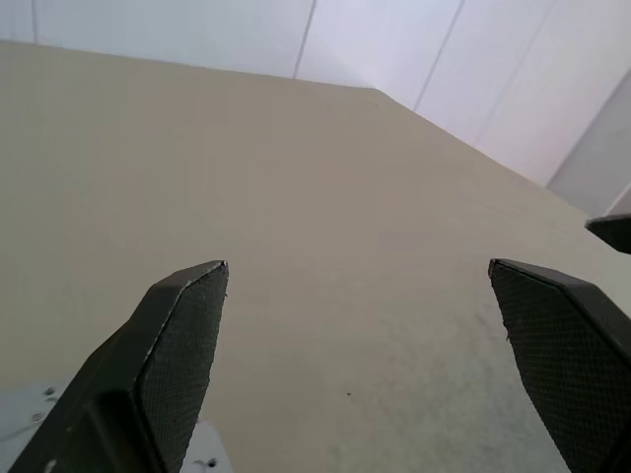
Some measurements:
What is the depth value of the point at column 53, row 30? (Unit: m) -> about 0.495 metres
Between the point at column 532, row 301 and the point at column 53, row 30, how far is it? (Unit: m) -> about 0.637 metres
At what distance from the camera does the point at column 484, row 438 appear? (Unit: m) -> about 0.217 metres
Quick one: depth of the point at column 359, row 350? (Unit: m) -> about 0.244 metres
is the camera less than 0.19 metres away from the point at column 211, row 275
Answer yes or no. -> yes
